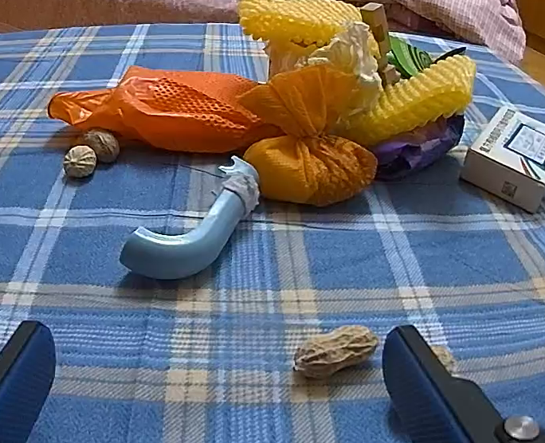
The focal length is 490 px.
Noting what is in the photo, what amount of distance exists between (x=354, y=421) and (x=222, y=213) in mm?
94

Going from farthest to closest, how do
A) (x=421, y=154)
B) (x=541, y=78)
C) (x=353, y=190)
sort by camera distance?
(x=541, y=78)
(x=421, y=154)
(x=353, y=190)

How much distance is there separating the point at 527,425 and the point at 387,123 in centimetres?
18.7

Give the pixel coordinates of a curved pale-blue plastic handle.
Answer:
[183, 233]

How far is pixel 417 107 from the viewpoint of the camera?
0.230 meters

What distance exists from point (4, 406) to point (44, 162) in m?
0.186

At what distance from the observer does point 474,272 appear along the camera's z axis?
20.2 cm

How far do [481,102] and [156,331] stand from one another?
1.021 feet

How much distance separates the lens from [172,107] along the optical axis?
253mm

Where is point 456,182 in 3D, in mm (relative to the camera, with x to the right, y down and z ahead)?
(102, -21, 258)

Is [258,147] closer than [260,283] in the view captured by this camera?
No

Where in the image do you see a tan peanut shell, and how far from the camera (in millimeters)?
(336, 350), 152 millimeters

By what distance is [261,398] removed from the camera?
0.147 m

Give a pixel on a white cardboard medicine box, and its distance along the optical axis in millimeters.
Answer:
[511, 157], 246 millimeters

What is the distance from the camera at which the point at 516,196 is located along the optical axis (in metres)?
0.242

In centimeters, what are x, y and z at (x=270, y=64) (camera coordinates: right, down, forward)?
(0.0, -8.9, 27.0)

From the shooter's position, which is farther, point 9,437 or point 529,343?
point 529,343

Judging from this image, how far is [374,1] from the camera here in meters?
0.878

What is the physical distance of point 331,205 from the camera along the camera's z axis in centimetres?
23.1

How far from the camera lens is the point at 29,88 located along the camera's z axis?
1.022ft
